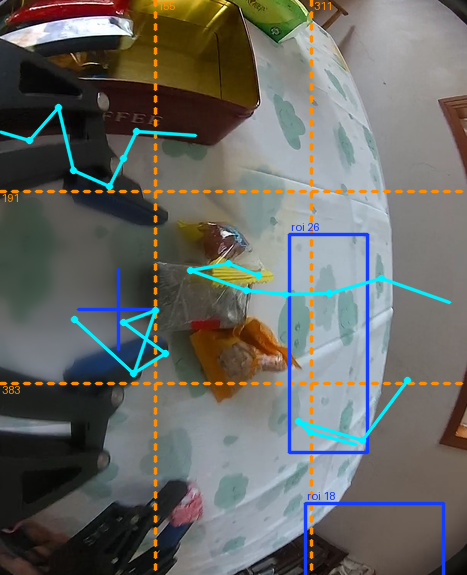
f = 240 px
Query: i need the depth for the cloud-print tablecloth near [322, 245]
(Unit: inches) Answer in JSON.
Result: {"value_in": 9.0}
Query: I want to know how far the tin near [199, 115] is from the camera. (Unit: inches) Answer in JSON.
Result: {"value_in": 4.4}
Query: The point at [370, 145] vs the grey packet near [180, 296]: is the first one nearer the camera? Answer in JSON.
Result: {"value": false}
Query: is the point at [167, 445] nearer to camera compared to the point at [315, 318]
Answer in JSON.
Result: {"value": true}
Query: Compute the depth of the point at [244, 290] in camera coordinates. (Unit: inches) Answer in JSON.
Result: {"value_in": 5.6}
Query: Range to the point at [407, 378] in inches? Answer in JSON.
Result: {"value_in": 31.6}
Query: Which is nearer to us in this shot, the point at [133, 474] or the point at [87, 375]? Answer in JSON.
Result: {"value": "point at [87, 375]"}
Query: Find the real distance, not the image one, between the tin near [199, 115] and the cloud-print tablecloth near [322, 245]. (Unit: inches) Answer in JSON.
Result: {"value_in": 6.7}
